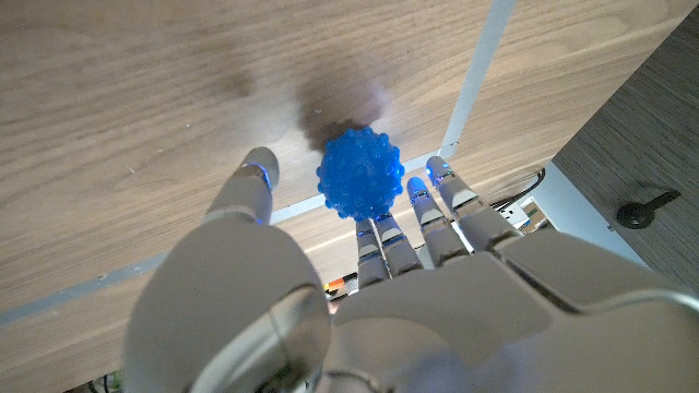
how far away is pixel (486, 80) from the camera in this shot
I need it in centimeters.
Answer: 16.7
